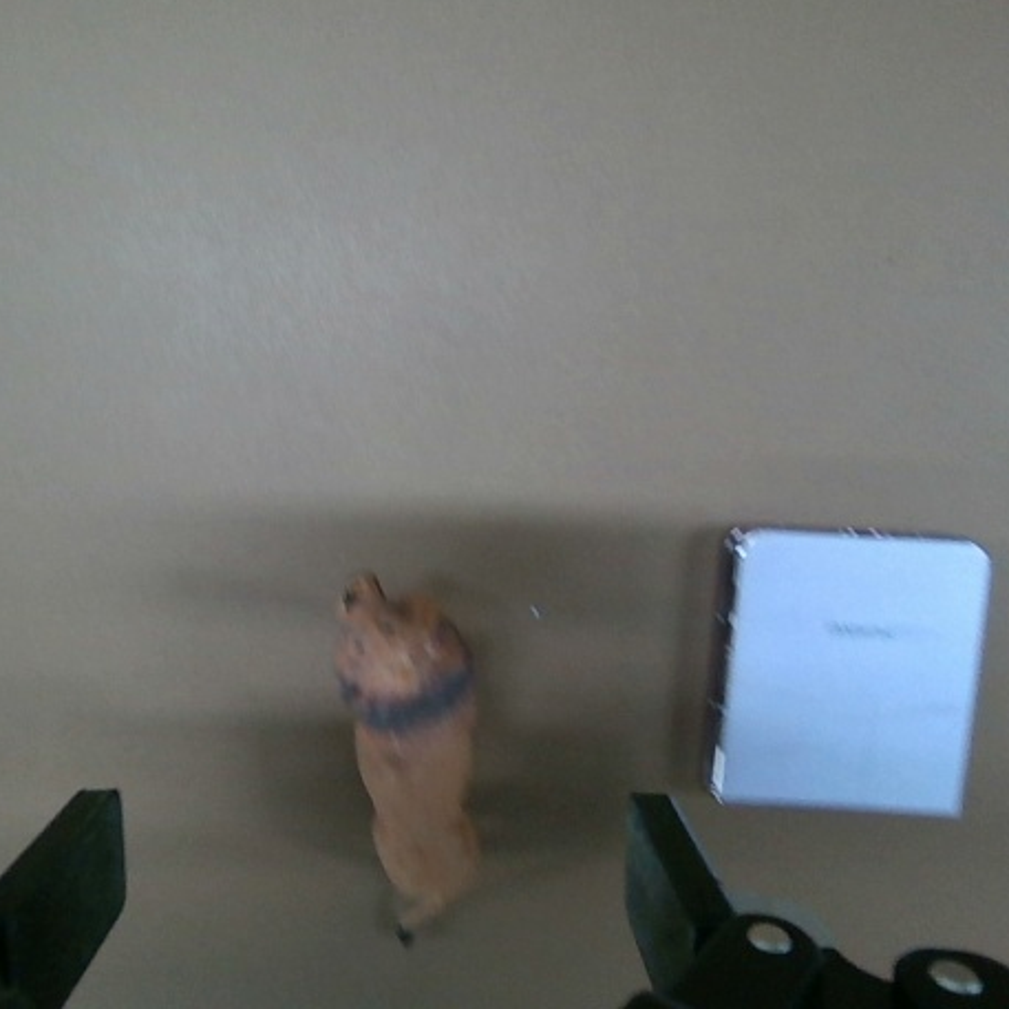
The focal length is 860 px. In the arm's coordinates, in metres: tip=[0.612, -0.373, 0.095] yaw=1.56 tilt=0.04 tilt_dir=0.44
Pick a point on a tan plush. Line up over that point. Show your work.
Tan plush: pixel (402, 656)
Where the gripper would land: (385, 718)
Error right in the picture ≈ 0.005 m
Error up in the picture ≈ 0.016 m
Picture right, in the arm's axes = (cos(yaw), sin(yaw)) = (cos(1.56), sin(1.56)) = (0.011, 1.000)
Picture up, in the arm's axes = (-sin(yaw), cos(yaw)) = (-1.000, 0.011)
Move = error right × picture right + error up × picture up = 0.005 × (0.011, 1.000) + 0.016 × (-1.000, 0.011) = (-0.016, 0.005) m
Goal = tip + move = (0.612, -0.373) + (-0.016, 0.005) = (0.596, -0.368) m
Distance to move = √((-0.016)² + 0.005²) = 0.017 m
Lined up already (within 0.02 m)? 0.017 < 0.02, so yes
